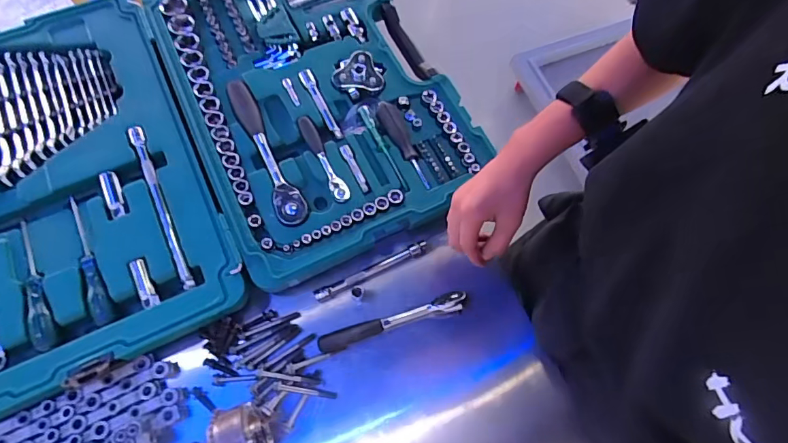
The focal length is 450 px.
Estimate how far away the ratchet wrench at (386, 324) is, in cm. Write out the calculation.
Edges: (317, 347), (467, 297)
Actual span across the line of sight: about 20.4 cm
Apparent span = sqrt((467 - 317)^2 + (347 - 297)^2) = 158 px
Depth = focal length * actual span / apparent span = 450 * 20.4 / 158 = 58.1 cm
